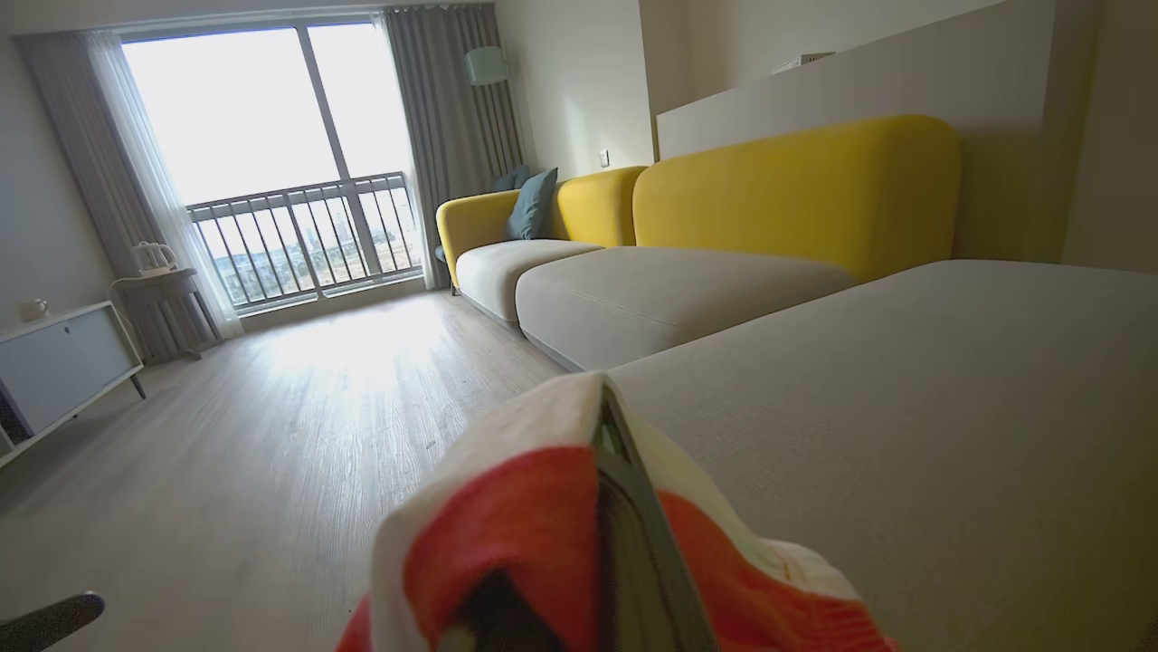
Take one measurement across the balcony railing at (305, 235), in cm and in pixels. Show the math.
Actual size: about 86.1 cm
Edge pixels: (296, 187), (317, 297)
Size in the image = sqrt((317 - 296)^2 + (297 - 187)^2) = 112 px
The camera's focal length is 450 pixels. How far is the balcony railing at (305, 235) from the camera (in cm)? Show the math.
Depth = focal length * actual size / size in the image = 450 * 86.1 / 112 = 345.9 cm
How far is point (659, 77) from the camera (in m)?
2.204
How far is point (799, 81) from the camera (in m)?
1.432
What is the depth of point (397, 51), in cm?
330.4
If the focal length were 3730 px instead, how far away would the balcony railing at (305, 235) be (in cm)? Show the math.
Depth = focal length * actual size / size in the image = 3730 * 86.1 / 112 = 2867.4 cm
